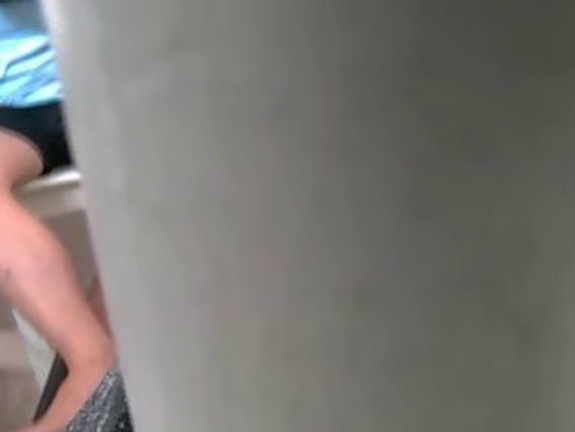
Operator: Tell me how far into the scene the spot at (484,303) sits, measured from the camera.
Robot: The camera is 2.0 in from the spot at (484,303).
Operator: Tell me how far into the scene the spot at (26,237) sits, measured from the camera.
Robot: The camera is 33.7 in from the spot at (26,237).
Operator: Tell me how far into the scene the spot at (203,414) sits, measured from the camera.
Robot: The camera is 2.3 in from the spot at (203,414).
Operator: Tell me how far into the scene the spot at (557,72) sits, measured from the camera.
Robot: The camera is 1.8 in from the spot at (557,72).
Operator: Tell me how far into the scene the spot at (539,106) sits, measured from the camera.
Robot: The camera is 1.9 in from the spot at (539,106).
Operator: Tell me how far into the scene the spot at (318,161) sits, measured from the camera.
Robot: The camera is 2.0 in from the spot at (318,161).
